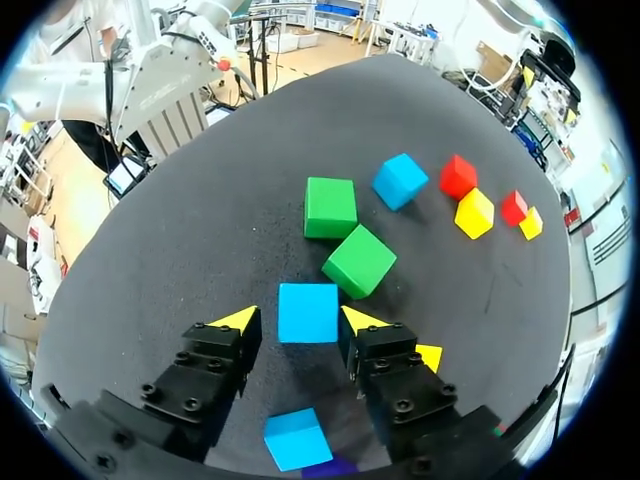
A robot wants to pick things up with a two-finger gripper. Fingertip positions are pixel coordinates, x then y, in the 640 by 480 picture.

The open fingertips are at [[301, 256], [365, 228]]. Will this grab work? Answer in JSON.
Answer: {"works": true}

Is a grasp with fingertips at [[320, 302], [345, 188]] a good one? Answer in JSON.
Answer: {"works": false, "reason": "blocked"}

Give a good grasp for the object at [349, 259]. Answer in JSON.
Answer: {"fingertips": [[302, 190], [375, 296]]}

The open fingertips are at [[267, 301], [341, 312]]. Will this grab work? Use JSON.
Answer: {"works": true}

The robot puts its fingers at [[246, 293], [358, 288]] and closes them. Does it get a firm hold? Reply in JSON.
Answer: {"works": false, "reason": "blocked"}

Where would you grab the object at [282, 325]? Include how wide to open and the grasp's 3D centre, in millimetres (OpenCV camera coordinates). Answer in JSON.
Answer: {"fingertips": [[261, 313], [345, 314]], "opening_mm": 50, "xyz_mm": [-1, 49, 118]}

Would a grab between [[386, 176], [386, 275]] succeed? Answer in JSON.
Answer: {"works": false, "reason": "finger_hits_object"}

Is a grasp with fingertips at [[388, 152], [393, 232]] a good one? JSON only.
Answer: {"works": true}

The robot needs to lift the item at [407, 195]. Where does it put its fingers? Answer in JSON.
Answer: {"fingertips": [[358, 163], [430, 215]]}

